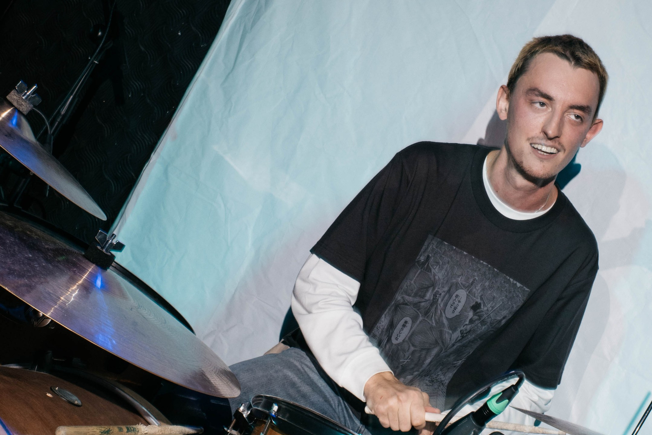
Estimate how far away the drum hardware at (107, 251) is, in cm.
126.0
